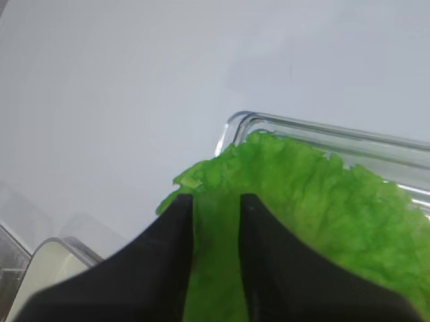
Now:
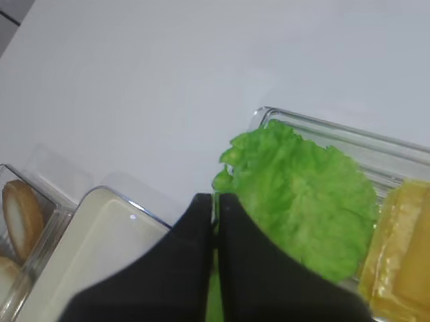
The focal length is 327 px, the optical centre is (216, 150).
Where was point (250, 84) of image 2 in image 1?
[233, 82]
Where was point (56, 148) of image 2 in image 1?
[17, 187]
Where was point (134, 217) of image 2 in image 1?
hidden
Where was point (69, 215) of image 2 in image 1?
[18, 278]
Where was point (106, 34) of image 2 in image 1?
[67, 43]
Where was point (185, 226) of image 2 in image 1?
on the gripper
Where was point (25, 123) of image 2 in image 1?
out of view
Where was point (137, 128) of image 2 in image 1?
[100, 155]
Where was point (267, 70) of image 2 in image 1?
[254, 59]
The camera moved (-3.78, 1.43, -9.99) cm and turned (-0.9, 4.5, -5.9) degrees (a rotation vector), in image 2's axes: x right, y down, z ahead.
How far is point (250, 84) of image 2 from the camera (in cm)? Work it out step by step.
Same point in image 1: (233, 82)
Lens distortion: small
Corrected for the turn = (233, 82) rotated by (0.9, -4.5, 5.9) degrees = (215, 78)
Parallax in x = 215 − 250 = -35 px
Pixels from centre = 215 − 216 = -1 px
Depth = (focal length × move right − pixels from centre × move ahead) ÷ parallax = (327 × (-3.78) − (-1) × (-9.99)) ÷ (-35) = (-1236.06 − 9.99) ÷ (-35) = -1246.05 ÷ (-35) = 35.6 cm
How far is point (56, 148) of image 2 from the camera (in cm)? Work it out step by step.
Same point in image 1: (17, 187)
Lens distortion: small
Corrected for the turn = (17, 187) rotated by (0.9, -4.5, 5.9) degrees = (-22, 161)
Parallax in x = -22 − 56 = -78 px
Pixels from centre = -22 − 216 = -238 px
Depth = (focal length × move right − pixels from centre × move ahead) ÷ parallax = (327 × (-3.78) − (-238) × (-9.99)) ÷ (-78) = (-1236.06 − 2377.62) ÷ (-78) = -3613.68 ÷ (-78) = 46.3 cm
